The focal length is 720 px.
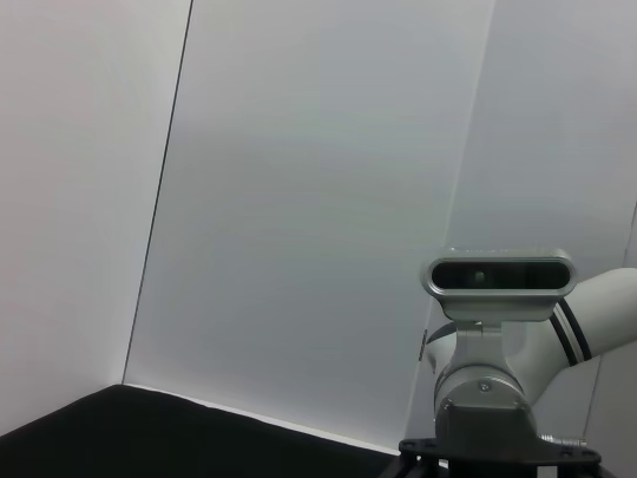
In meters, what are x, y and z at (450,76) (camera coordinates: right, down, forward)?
(0.166, -0.206, 0.913)

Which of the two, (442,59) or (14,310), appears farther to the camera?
(442,59)

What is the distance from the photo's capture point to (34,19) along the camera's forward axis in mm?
651

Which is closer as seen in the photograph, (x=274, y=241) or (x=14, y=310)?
(x=14, y=310)

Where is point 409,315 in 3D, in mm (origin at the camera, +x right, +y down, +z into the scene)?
(119, 100, 933)

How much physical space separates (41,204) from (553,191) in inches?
24.40

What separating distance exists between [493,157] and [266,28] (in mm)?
338

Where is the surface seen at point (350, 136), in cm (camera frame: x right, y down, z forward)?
(4.2, -13.3, 92.8)

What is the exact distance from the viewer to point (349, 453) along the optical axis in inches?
34.81

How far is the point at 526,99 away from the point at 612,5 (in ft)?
0.518

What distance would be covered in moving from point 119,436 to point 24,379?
0.120 metres

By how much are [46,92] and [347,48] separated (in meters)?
0.392

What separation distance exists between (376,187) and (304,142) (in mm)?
110

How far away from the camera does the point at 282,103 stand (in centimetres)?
93.4

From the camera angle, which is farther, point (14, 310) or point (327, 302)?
point (327, 302)

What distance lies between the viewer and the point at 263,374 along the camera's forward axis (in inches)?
37.38

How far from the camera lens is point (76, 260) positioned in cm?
78.8

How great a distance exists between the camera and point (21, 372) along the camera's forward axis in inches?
28.96

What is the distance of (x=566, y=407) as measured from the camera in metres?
0.920

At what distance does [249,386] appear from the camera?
952 millimetres

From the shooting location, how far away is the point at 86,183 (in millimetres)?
779
